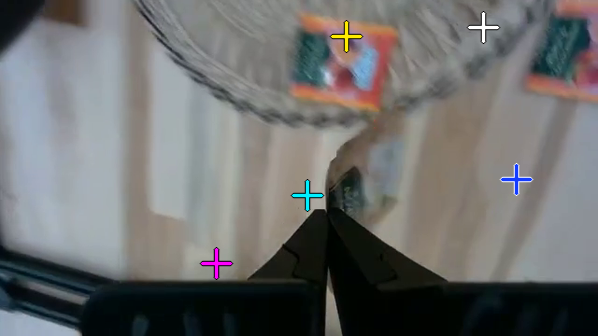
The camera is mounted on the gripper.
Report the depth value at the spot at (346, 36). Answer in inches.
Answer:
The camera is 10 inches from the spot at (346, 36).
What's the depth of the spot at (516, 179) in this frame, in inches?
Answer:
Roughly 10 inches.
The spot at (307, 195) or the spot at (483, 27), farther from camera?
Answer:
My answer is the spot at (307, 195).
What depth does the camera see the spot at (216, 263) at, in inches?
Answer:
Estimated at 13 inches.
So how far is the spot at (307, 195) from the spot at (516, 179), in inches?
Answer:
~7 inches
